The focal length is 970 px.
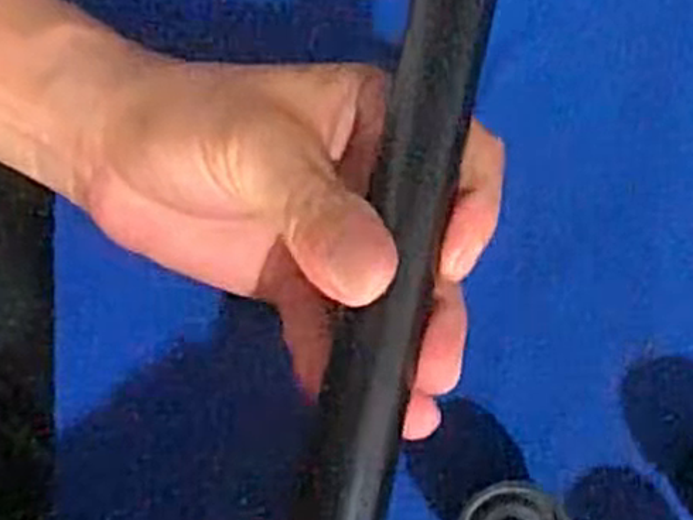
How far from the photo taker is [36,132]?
0.323m

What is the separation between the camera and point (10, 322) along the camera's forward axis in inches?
17.20

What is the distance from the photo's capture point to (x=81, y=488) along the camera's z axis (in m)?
0.433

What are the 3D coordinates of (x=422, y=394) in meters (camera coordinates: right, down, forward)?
(0.022, 0.038, 0.275)

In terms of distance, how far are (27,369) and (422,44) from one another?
0.772ft

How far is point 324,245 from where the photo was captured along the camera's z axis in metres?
0.259

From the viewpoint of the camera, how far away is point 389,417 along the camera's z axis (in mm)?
281

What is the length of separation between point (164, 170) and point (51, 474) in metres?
0.193

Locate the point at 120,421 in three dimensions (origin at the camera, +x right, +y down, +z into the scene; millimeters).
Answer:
(-95, 69, 438)

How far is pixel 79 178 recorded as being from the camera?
1.064 feet

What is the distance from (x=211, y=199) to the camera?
0.962ft

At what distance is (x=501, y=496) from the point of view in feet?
0.976

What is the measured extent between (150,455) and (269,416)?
0.052m

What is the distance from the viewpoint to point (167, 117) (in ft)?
0.952

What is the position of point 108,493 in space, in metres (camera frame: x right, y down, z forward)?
(-0.099, 0.099, 0.435)
